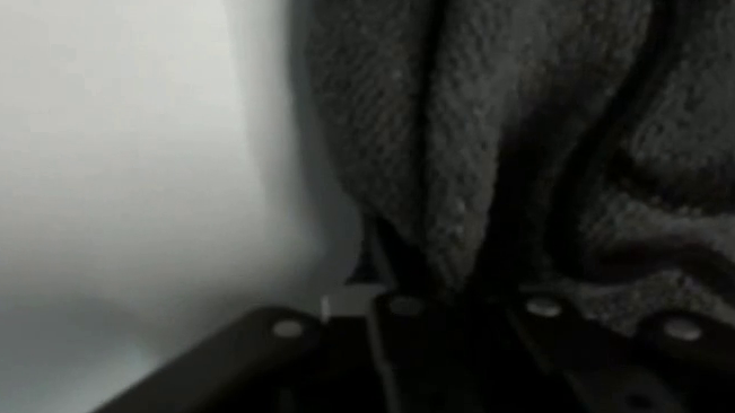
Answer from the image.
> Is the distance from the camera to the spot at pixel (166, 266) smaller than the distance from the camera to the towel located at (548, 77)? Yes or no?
No.
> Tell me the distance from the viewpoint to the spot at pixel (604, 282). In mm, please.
154
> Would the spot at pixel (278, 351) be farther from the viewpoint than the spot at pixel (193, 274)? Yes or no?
No.
